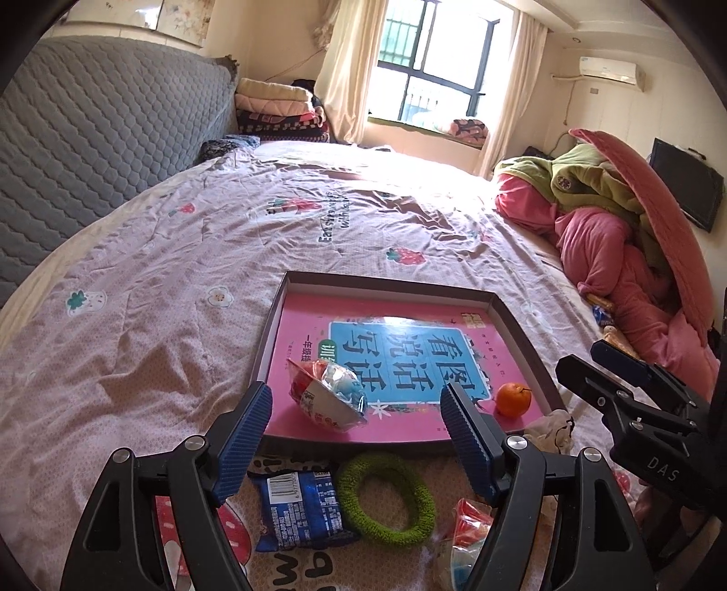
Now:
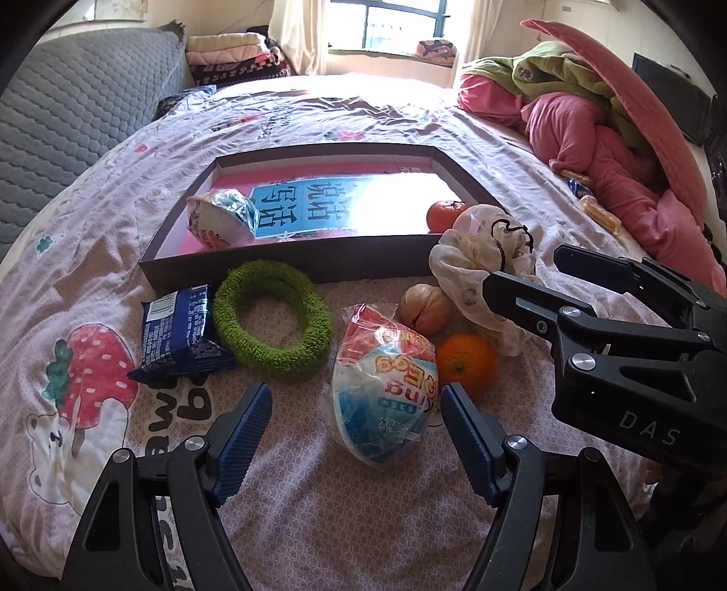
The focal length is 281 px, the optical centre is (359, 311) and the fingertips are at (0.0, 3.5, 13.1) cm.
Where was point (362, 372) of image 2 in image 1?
[471, 556]
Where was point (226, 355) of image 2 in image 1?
[355, 536]
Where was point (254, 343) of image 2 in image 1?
[381, 529]
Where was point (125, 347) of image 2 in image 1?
[231, 510]
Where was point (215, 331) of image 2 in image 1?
[346, 520]
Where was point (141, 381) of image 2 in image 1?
[266, 550]
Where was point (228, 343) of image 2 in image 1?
[358, 529]
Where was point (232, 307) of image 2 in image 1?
[357, 496]
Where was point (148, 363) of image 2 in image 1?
[286, 545]
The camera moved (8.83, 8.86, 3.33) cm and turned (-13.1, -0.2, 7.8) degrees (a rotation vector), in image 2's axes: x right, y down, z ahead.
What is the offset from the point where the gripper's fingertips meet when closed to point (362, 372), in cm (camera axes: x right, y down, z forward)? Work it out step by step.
In image 1: (471, 556)
Lens distortion: too large to triangulate
Depth: about 11.1 cm
Right of the camera = (x - centre x) * depth / focal length = (362 - 359) * 11.1 / 281 = 0.1 cm
Down from the camera = (y - centre y) * depth / focal length = (372 - 311) * 11.1 / 281 = 2.4 cm
From the fingertips = (right, down, depth) - fingertips = (0.1, 2.4, 11.1) - (0.0, 3.5, 13.1) = (0.1, -1.1, -2.0) cm
If I closed now, would that point be between the fingertips? maybe
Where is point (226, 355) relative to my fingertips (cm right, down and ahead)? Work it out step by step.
In image 1: (355, 536)
Lens distortion: too large to triangulate
Depth: about 13.9 cm
Right of the camera: about -7.2 cm
Down from the camera: about 2.4 cm
From the fingertips = (right, down, depth) - fingertips = (-7.2, 2.4, 13.9) - (0.0, 3.5, 13.1) = (-7.2, -1.1, 0.8) cm
If I closed now, would that point be between the fingertips? no
